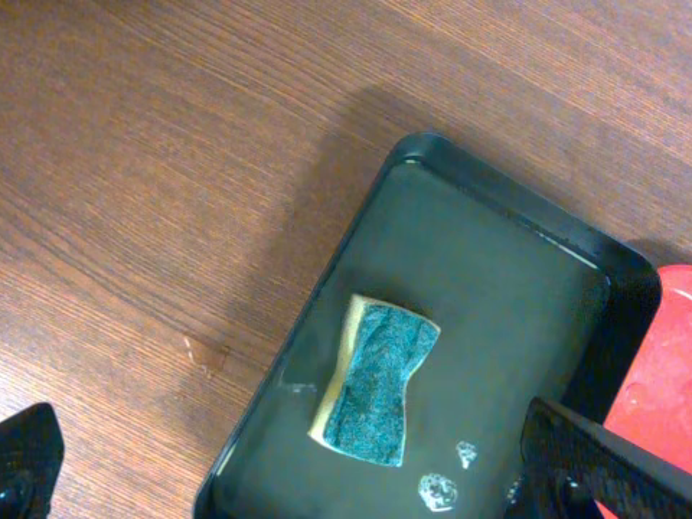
Would the gripper have to move left or right to meet the sponge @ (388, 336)? Right.
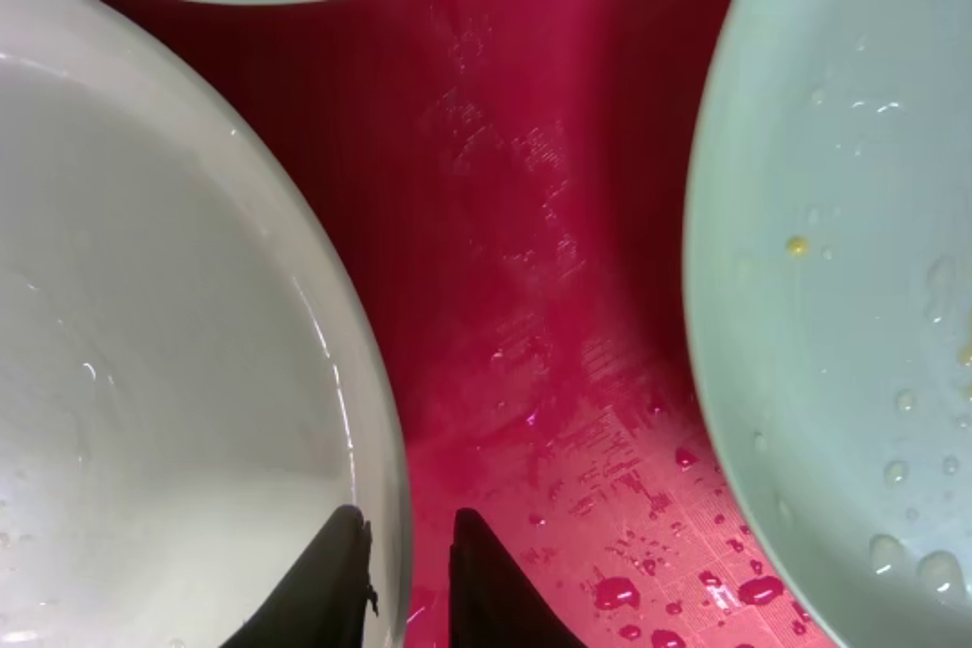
Would the gripper have to move left or right to meet the white plate @ (837, 159)? Right.
